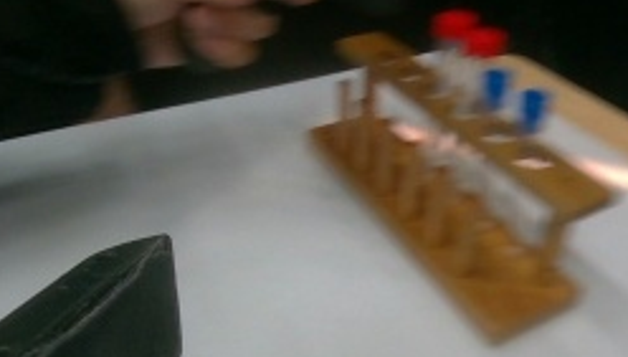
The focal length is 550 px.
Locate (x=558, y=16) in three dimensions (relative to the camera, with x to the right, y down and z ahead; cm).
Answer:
(67.2, -44.5, 147.7)

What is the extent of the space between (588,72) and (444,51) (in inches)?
52.79

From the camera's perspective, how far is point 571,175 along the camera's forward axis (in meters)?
0.274

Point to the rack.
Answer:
[457,221]

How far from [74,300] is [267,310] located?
0.848 feet

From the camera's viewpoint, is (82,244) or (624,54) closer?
(82,244)

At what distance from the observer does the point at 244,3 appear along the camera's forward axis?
316mm

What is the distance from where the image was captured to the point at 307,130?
49.0cm

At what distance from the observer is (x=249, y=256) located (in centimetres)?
36.0

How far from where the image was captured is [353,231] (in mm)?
376

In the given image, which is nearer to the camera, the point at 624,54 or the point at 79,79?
the point at 79,79

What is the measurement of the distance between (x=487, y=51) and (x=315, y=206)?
0.531 feet

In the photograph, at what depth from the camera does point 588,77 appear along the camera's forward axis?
1.477 meters

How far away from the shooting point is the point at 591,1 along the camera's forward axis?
139.2 centimetres

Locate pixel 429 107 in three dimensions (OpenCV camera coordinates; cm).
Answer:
(7.3, -4.4, 34.4)

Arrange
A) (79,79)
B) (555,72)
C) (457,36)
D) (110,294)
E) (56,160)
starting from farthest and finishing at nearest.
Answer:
(555,72) > (56,160) > (79,79) > (457,36) > (110,294)

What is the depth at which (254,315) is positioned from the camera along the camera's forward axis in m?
0.319

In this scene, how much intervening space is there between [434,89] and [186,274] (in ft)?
0.646
